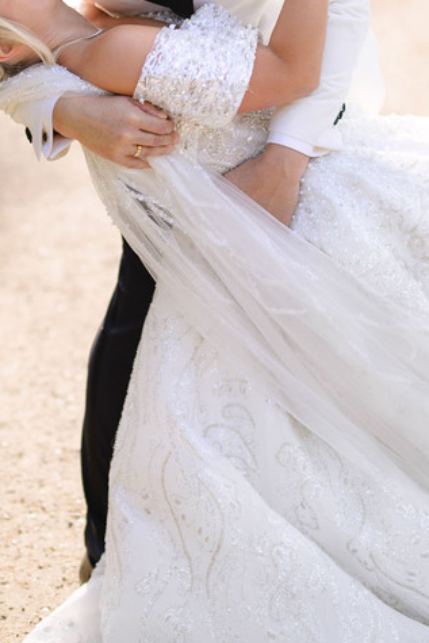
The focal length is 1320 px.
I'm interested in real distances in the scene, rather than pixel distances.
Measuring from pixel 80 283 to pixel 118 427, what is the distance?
1554 millimetres

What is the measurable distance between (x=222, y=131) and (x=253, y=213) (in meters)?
0.17

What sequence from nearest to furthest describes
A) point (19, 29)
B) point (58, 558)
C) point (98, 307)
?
point (19, 29), point (58, 558), point (98, 307)

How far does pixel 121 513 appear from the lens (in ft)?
8.24

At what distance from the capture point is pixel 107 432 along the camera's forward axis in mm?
2765

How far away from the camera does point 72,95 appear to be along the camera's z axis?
2394mm

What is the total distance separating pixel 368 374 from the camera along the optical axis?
246 cm

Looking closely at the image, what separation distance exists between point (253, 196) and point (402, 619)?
0.80m

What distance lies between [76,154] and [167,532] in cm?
318

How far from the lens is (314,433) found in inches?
97.4

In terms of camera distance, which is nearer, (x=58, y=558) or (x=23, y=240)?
(x=58, y=558)

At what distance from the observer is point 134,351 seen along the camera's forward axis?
272 cm

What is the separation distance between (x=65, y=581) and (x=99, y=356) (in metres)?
0.49

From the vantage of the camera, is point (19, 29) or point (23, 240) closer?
point (19, 29)

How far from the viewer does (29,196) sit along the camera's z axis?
482 centimetres

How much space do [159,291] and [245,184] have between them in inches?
10.5

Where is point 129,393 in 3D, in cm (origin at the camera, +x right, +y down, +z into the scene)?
(-16, 14, 258)

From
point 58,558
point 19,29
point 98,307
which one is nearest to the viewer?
point 19,29

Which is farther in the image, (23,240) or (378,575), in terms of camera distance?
(23,240)

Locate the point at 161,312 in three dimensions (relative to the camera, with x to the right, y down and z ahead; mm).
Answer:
(-101, -19, 2543)

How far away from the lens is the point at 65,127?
7.94 ft

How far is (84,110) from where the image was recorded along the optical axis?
2.39 meters

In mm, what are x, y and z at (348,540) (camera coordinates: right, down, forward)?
(240, 389, 2423)
